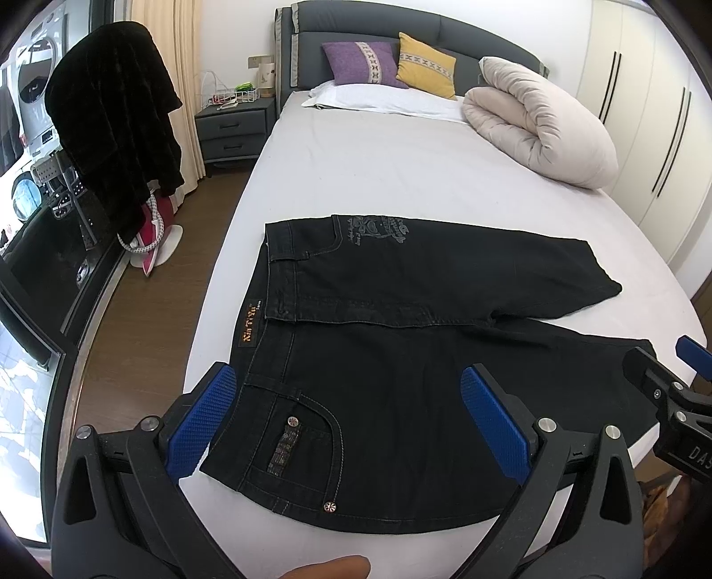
Question: dist the nightstand at x=236, y=129 to the rolled beige duvet at x=544, y=119?
Answer: Going straight from the nightstand at x=236, y=129 to the rolled beige duvet at x=544, y=119 covers 173.8 cm.

Question: Camera-to-rolled beige duvet at x=544, y=119 range?
Answer: In camera coordinates, the rolled beige duvet at x=544, y=119 has a depth of 74.5 cm.

Question: Let me know whether the nightstand at x=236, y=129 is farther from the camera than 300 cm. True or false?
Answer: false

Question: Between the surface at x=429, y=64 and the surface at x=151, y=420, what's closest to the camera?
Answer: Between the surface at x=429, y=64 and the surface at x=151, y=420, the lens is nearest to the surface at x=151, y=420.

Question: From where the camera stands, is the surface at x=377, y=435 or the surface at x=416, y=275 closer?
Answer: The surface at x=377, y=435 and the surface at x=416, y=275 differ in depth, and the closer of them is the surface at x=377, y=435.

Question: How far does the camera sit from the surface at x=406, y=495?
Answer: The depth at the surface at x=406, y=495 is 22.6 cm.

